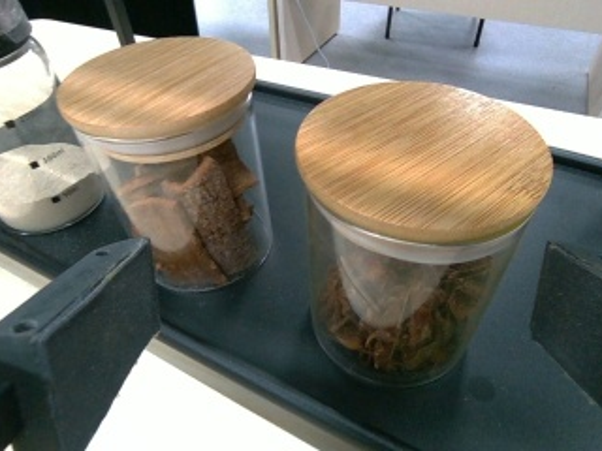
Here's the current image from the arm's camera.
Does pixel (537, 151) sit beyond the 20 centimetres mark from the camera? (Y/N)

N

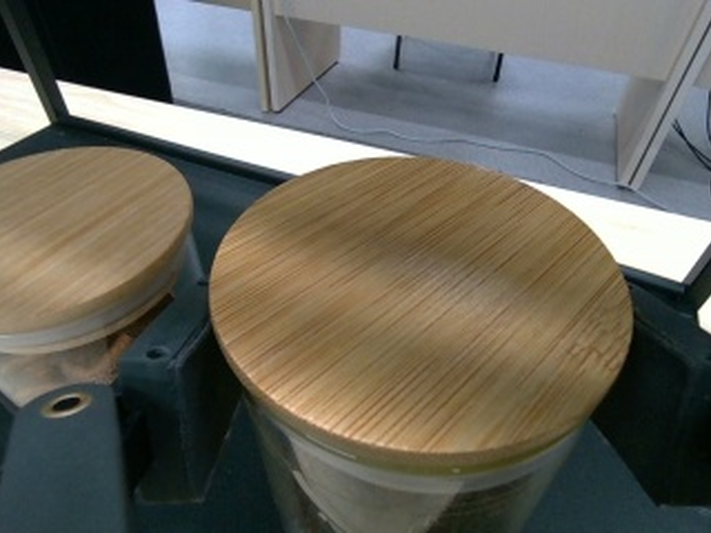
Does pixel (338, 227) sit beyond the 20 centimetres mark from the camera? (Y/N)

N

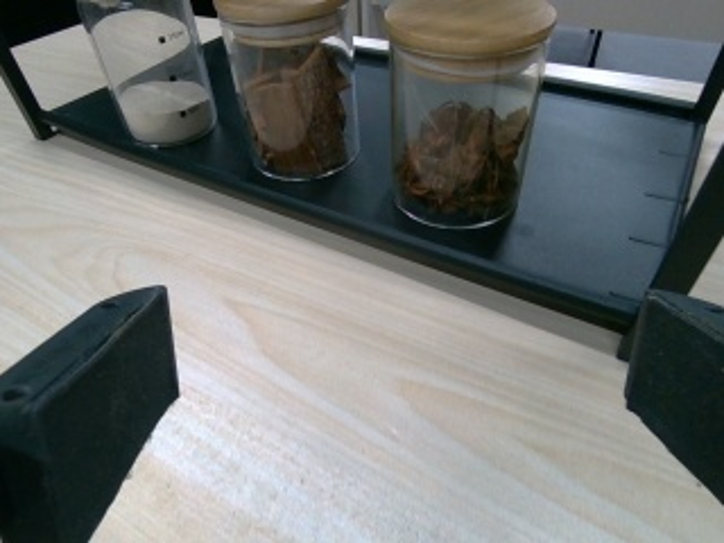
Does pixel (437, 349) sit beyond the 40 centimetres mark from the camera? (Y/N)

N

